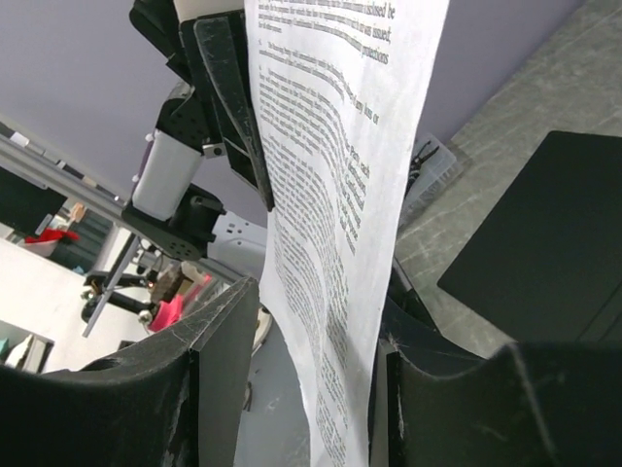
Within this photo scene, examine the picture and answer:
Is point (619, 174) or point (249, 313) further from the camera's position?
point (619, 174)

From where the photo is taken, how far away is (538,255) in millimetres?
559

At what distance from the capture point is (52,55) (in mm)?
743

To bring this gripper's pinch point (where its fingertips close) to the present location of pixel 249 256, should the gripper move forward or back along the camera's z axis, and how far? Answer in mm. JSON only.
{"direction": "forward", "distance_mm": 468}

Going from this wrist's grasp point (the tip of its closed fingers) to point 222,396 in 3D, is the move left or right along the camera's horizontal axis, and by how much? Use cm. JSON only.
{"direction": "left", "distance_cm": 1.9}

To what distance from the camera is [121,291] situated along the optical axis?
1559mm

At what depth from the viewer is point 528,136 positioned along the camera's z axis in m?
0.691

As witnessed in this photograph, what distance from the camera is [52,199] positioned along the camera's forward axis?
0.964m

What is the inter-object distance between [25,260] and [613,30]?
435.9cm

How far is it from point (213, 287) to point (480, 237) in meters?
1.054

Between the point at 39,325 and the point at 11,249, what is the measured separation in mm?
995

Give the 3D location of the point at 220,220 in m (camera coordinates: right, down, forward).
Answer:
(-0.132, -0.019, 0.617)

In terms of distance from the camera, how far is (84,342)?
3298 millimetres

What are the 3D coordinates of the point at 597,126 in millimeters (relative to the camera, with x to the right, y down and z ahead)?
(414, -154, 593)

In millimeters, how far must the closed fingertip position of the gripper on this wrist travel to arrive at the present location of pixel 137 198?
461

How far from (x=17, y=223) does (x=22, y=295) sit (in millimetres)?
3007

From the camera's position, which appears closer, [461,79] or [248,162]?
[248,162]

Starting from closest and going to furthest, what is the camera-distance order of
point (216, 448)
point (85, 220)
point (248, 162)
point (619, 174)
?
point (216, 448) → point (248, 162) → point (619, 174) → point (85, 220)

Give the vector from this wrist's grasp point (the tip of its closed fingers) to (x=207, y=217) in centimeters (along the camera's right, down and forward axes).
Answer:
(-14.6, -4.1, 45.6)

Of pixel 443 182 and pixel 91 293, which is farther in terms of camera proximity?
pixel 91 293

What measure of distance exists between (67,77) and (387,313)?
0.855m

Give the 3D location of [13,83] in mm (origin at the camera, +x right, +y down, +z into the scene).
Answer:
(-531, -268, 757)

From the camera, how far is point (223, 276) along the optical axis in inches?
34.43

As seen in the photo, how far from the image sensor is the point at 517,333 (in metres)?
0.524

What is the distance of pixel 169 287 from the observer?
1619 mm

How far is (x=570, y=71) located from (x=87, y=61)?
0.839m

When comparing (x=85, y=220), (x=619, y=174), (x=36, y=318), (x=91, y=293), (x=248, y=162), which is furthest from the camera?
(x=85, y=220)
